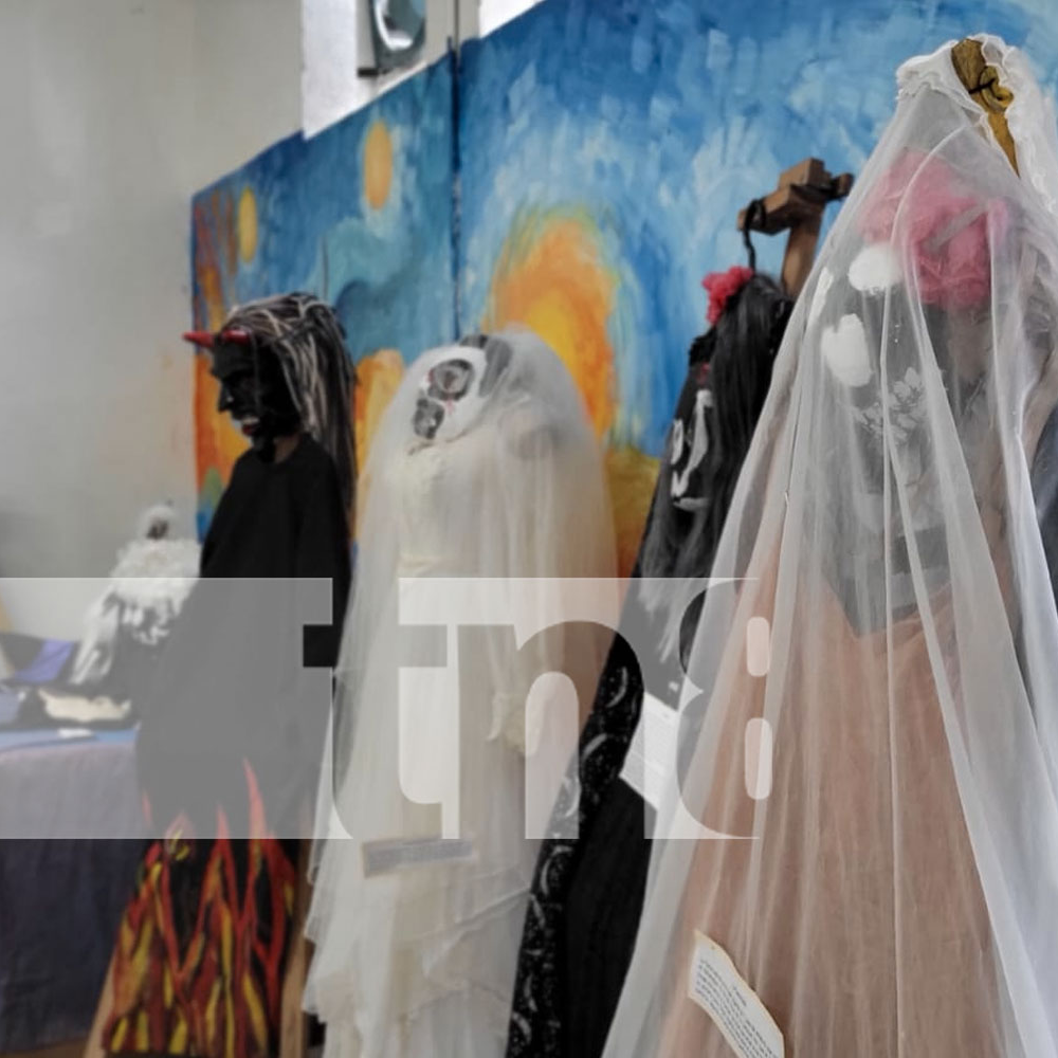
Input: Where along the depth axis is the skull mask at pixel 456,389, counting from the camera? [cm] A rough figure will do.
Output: 263
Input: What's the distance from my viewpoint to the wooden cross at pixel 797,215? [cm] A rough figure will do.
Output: 223
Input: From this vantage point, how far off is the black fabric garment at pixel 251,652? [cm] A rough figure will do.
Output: 293
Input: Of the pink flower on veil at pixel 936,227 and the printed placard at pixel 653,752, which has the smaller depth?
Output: pink flower on veil
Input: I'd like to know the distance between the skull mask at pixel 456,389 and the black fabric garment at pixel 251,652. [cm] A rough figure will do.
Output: 66
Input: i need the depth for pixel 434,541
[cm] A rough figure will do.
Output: 259
